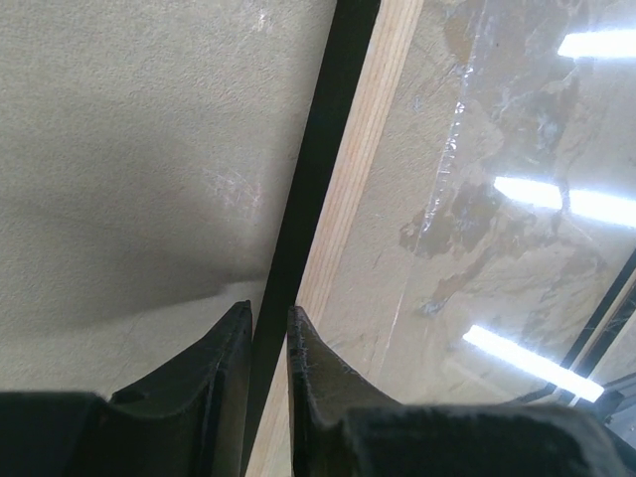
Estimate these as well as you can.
- Say how far point (26, 265) is from point (304, 301).
A) 59mm
B) 96mm
- B
- Estimate how far from the lens point (50, 293) is.
A) 64mm
B) 121mm
- B
- How far away does point (304, 301) sit from the point where this was shot?
A) 116mm
B) 169mm
- B
